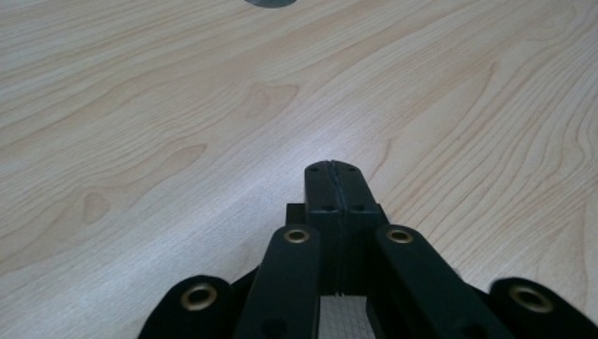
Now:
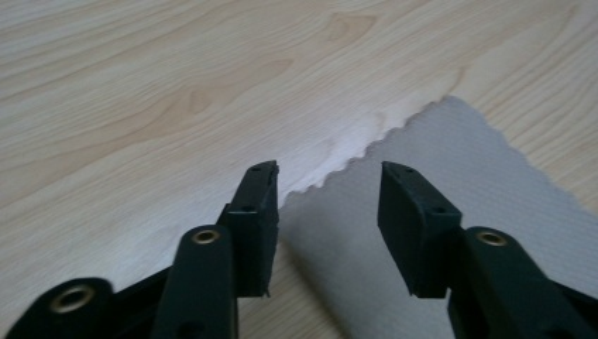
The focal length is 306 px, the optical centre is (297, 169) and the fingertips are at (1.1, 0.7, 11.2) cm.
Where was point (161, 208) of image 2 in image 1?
out of view
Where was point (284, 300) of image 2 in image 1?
out of view
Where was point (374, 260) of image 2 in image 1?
out of view
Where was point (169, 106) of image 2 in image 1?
[58, 217]
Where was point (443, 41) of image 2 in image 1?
[370, 110]
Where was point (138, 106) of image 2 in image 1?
[19, 220]
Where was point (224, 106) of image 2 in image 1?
[125, 211]
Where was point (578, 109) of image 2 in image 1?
[502, 179]
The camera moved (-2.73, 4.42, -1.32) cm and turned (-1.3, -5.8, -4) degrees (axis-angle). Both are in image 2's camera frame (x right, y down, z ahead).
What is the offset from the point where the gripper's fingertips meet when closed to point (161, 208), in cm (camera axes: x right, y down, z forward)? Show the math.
Match in image 1: out of view, so can't triangulate
Depth by eye ~ 13.6 cm
Right of the camera = (x - centre x) * depth / focal length = (161 - 297) * 13.6 / 306 = -6.0 cm
Down from the camera = (y - centre y) * depth / focal length = (208 - 169) * 13.6 / 306 = 1.7 cm
Offset = (right, down, depth) - fingertips = (-6.0, 1.7, 13.6) - (1.1, 0.7, 11.2) = (-7.1, 1.0, 2.4) cm
Between the fingers? no
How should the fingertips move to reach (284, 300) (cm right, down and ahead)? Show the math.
Match in image 1: out of view, so can't triangulate
Depth by eye ~ 12.2 cm
Right of the camera = (x - centre x) * depth / focal length = (284 - 297) * 12.2 / 306 = -0.5 cm
Down from the camera = (y - centre y) * depth / focal length = (300 - 169) * 12.2 / 306 = 5.2 cm
Offset = (right, down, depth) - fingertips = (-0.5, 5.2, 12.2) - (1.1, 0.7, 11.2) = (-1.6, 4.5, 1.0) cm
Between the fingers? no
